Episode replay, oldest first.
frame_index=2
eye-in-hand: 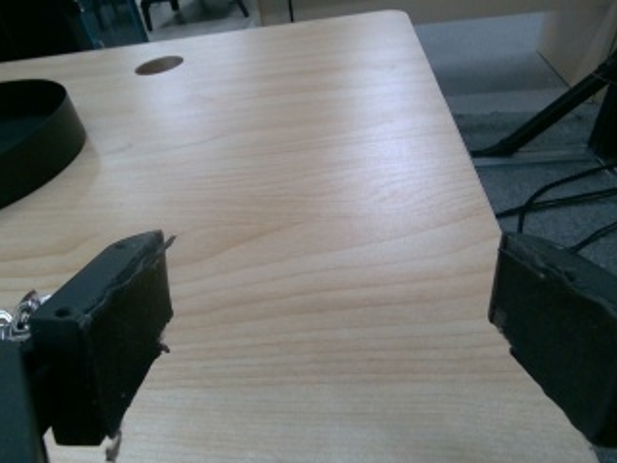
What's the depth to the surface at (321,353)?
15.2cm

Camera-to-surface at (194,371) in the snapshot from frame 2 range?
15.2cm

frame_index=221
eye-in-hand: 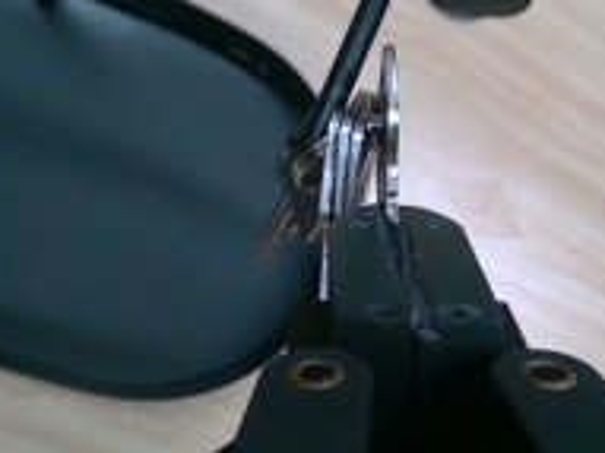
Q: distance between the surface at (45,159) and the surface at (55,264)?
4.3cm

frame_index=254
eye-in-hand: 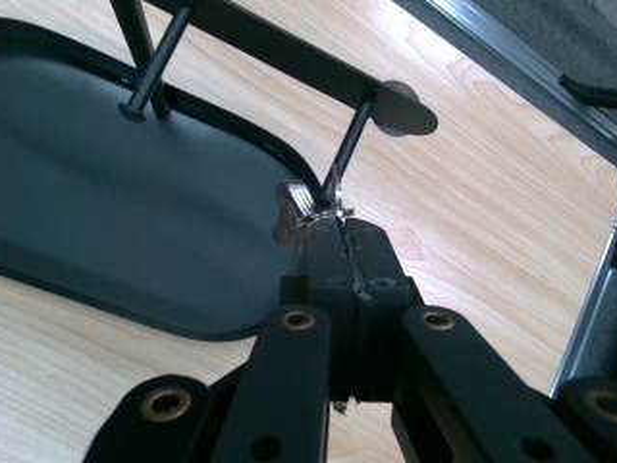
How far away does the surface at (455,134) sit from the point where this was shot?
37.3cm

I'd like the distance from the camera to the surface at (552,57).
124.3cm

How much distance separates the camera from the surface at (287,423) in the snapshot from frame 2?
13.4cm

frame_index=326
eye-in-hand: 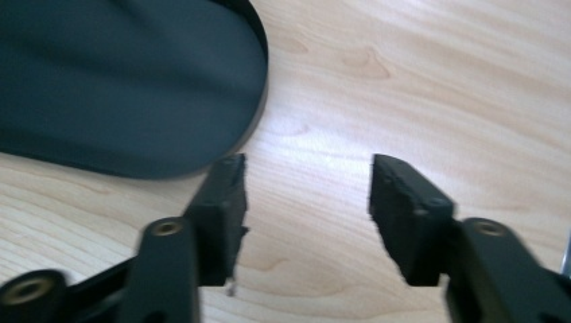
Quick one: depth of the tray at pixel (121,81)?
21.7cm

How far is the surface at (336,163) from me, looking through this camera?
21.9cm

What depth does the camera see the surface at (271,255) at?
21.0cm

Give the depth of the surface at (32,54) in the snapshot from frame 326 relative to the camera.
21.6cm

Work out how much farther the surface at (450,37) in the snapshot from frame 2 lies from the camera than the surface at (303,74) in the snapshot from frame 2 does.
174.8cm

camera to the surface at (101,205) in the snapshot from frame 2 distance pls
24.1cm

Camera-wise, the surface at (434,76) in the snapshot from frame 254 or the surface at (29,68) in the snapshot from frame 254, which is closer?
the surface at (29,68) in the snapshot from frame 254

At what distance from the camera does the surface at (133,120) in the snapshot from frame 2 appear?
32.7cm

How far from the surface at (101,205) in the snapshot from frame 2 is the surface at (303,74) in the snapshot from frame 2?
19.9cm

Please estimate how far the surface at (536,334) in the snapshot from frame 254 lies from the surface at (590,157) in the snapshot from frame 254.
18.6cm

